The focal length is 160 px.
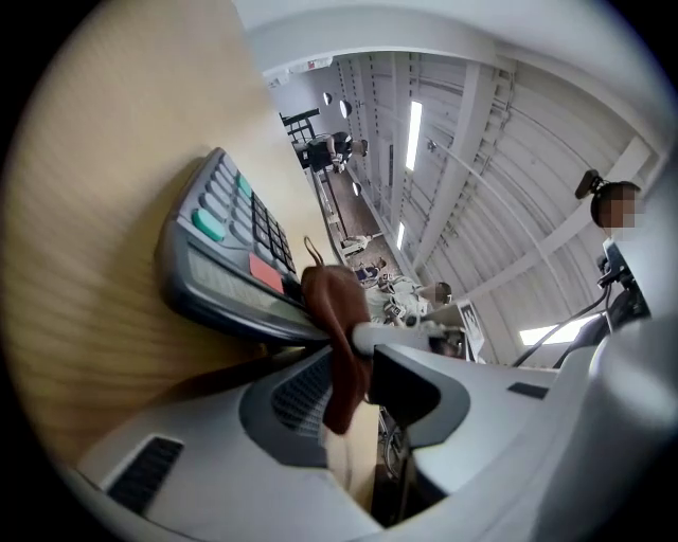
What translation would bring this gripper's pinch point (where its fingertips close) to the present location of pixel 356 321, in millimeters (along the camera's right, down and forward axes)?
(-3, -5, 22)

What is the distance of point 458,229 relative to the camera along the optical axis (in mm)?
2782

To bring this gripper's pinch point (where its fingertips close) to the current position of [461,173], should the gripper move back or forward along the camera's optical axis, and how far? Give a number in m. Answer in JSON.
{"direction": "forward", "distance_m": 1.888}

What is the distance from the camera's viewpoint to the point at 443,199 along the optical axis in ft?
8.311

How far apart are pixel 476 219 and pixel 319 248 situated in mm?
2948

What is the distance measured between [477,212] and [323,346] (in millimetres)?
3111

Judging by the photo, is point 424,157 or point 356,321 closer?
point 356,321

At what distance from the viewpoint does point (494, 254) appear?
2.060 meters

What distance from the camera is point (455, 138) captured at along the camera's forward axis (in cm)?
158.9

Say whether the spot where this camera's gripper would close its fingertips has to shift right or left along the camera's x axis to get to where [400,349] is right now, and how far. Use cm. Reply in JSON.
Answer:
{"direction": "right", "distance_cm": 2.1}

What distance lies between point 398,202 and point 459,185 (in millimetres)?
2144

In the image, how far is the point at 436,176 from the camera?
2.648m

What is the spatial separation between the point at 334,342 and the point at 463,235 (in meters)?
3.449

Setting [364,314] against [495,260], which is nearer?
[364,314]

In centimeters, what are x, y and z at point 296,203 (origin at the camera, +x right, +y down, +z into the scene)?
(-13.5, -15.2, 36.4)

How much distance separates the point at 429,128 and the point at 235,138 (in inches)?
141.24

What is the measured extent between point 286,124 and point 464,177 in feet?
12.784

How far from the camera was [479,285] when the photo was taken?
2584 millimetres

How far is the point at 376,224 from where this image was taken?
451.7 cm

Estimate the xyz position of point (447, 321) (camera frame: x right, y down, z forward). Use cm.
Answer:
(11.6, 6.7, 16.8)

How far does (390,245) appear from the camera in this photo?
4481mm

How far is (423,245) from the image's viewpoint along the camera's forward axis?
3.821 meters

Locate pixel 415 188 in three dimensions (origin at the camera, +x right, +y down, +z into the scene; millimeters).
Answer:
(1569, -1858, 3479)

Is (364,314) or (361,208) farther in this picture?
(361,208)

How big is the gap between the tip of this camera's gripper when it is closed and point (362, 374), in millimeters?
33

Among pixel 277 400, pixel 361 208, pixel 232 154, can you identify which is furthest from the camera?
pixel 361 208

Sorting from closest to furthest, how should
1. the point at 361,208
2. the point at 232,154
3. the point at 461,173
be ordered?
the point at 232,154 → the point at 461,173 → the point at 361,208
